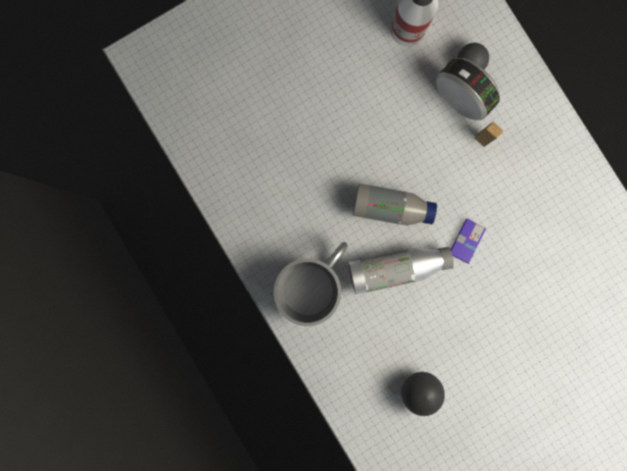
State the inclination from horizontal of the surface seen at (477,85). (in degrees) 9
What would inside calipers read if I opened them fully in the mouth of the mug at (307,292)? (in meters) 0.08
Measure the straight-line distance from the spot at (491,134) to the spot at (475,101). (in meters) 0.05
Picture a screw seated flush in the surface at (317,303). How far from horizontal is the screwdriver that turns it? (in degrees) 90
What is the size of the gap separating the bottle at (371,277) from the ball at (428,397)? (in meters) 0.12
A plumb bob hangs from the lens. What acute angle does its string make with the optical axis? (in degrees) 3
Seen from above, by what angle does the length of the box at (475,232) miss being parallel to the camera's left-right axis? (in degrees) 63
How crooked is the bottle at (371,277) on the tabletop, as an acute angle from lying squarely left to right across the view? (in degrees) 12
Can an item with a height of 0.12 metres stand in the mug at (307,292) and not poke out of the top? No.
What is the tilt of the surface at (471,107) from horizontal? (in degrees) 90
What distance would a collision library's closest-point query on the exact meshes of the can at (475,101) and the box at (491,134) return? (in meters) 0.01
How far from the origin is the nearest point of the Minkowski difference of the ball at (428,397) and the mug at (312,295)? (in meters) 0.13
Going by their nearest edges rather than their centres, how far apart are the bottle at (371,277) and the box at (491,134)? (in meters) 0.15
